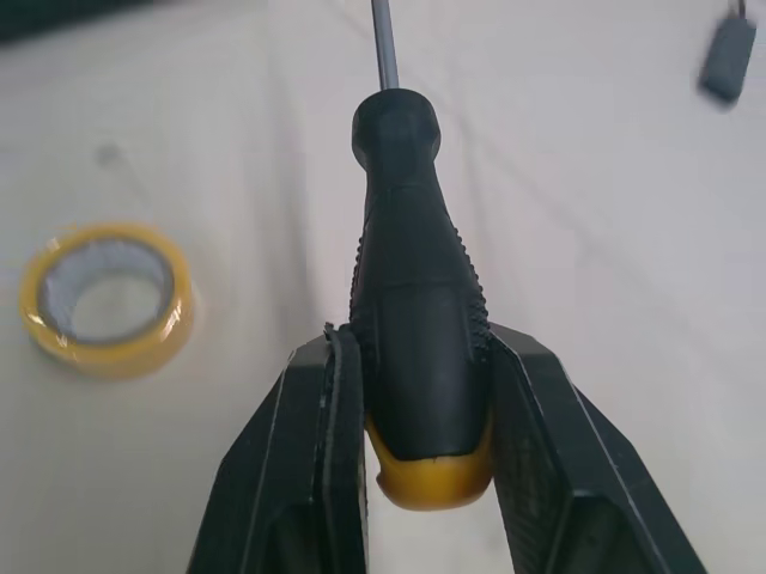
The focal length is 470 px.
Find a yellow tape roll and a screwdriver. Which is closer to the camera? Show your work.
Yellow tape roll: pixel (97, 250), depth: about 14.7 cm
Screwdriver: pixel (419, 305), depth: about 8.0 cm
Comparison: 8.0 < 14.7
Closer to the camera: screwdriver
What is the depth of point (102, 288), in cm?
15.1
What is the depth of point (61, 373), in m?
0.145
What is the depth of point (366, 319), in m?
0.083
